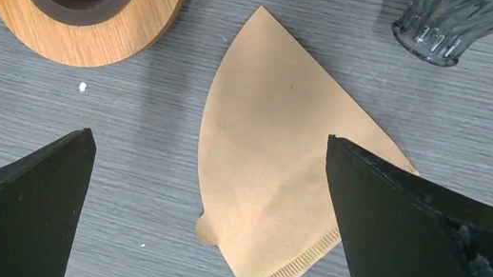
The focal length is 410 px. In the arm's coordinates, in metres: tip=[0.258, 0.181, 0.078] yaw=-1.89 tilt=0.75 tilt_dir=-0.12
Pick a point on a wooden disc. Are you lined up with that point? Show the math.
Wooden disc: pixel (99, 44)
Where the gripper would land if lowered vertically: (231, 111)
Gap right in the image ≈ -0.060 m
Gap up in the image ≈ 0.034 m
Image right, in the arm's axes = (cos(yaw), sin(yaw)) = (cos(-1.89), sin(-1.89)) = (-0.314, -0.949)
Image up, in the arm's axes = (-sin(yaw), cos(yaw)) = (0.949, -0.314)
Move = gap right · image right + gap up · image up = -0.060 · (-0.314, -0.949) + 0.034 · (0.949, -0.314) = (0.051, 0.046) m
New position = tip + move = (0.258, 0.181) + (0.051, 0.046) = (0.309, 0.227) m
Length of the move = √(0.051² + 0.046²) = 0.069 m
Lined up (within 0.02 m)? 0.069 ≥ 0.02, so no
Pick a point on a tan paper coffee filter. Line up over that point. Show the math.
Tan paper coffee filter: pixel (279, 105)
Where the gripper would land if lowered vertically: (231, 111)
Gap right in the image ≈ 0.024 m
Gap up in the image ≈ 0.004 m
Image right, in the arm's axes = (cos(yaw), sin(yaw)) = (cos(-1.89), sin(-1.89)) = (-0.314, -0.949)
Image up, in the arm's axes = (-sin(yaw), cos(yaw)) = (0.949, -0.314)
Move = gap right · image right + gap up · image up = 0.024 · (-0.314, -0.949) + 0.004 · (0.949, -0.314) = (-0.004, -0.024) m
New position = tip + move = (0.258, 0.181) + (-0.004, -0.024) = (0.254, 0.157) m
Length of the move = √((-0.004)² + (-0.024)²) = 0.024 m
Lined up to begin with (within 0.02 m)? 0.024 ≥ 0.02, so no
